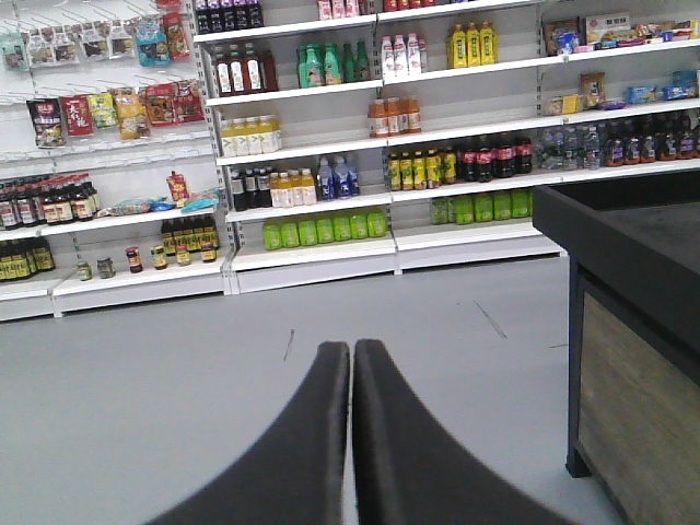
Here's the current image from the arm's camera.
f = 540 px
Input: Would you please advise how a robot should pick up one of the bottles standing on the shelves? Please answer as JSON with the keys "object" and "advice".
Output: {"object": "bottle", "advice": "Approach it slowly from the front, grip it gently around the body, keep it upright, and avoid knocking the bottles beside it."}
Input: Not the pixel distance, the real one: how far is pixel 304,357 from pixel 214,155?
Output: 4.7 feet
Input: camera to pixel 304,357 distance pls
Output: 6.9 feet
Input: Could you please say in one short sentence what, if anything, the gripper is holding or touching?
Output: The gripper does not appear to be holding or touching anything.
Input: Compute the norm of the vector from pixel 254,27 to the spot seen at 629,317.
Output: 7.3 feet
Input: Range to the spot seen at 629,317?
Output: 3.2 feet
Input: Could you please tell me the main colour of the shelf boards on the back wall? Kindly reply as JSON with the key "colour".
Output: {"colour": "white"}
